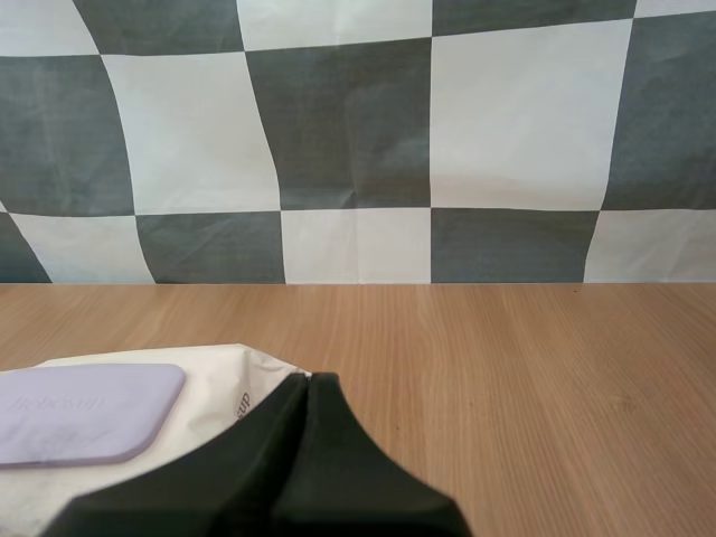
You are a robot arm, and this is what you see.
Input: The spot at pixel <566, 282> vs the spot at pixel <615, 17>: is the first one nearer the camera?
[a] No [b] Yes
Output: [a] No
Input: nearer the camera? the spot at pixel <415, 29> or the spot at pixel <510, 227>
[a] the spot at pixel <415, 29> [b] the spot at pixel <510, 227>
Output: [a] the spot at pixel <415, 29>
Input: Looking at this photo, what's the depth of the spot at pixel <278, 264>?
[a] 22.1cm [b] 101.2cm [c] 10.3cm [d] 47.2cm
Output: [d] 47.2cm
